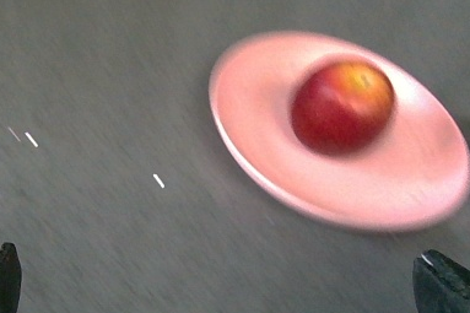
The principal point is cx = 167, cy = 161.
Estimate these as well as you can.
> Give the 3D coordinates of the apple relative to the camera origin, in meters, with the axis convention x right, y down, z forward.
(0.133, -0.043, 0.366)
